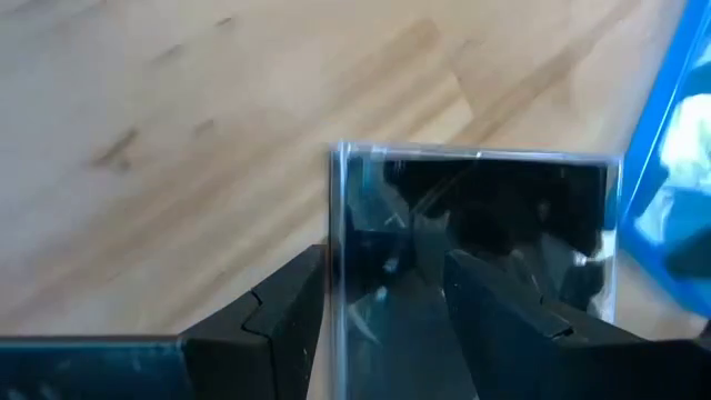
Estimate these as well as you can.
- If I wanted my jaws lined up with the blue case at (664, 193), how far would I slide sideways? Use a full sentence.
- Lining my fingers up with the blue case takes a sideways move of 6.4 inches right.
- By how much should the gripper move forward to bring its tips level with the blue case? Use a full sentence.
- The gripper's remaining advance to be level with the blue case is 3.8 inches.
